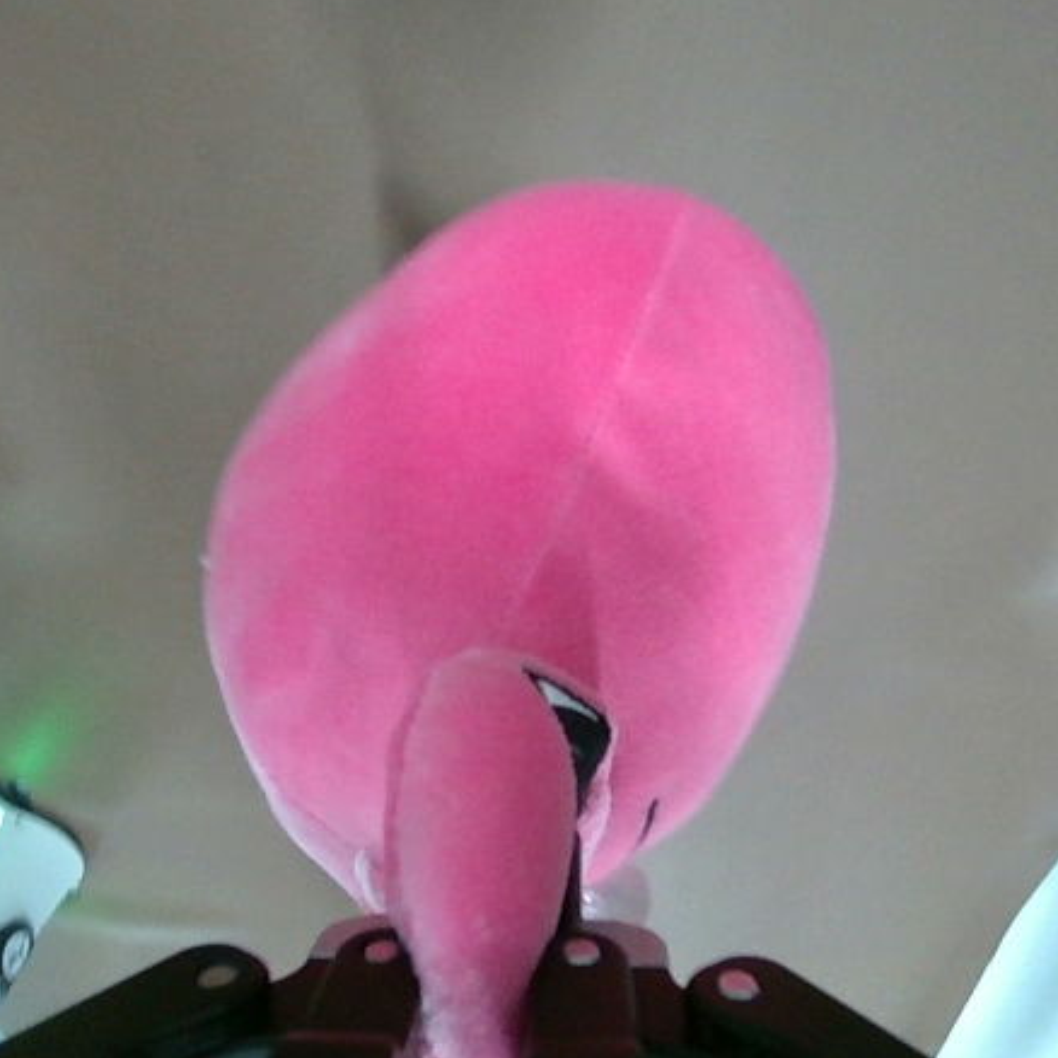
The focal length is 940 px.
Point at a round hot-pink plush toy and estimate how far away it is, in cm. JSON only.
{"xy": [544, 462], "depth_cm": 19.6}
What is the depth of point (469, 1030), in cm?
11.9
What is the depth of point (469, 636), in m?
0.184
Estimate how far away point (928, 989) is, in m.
1.053
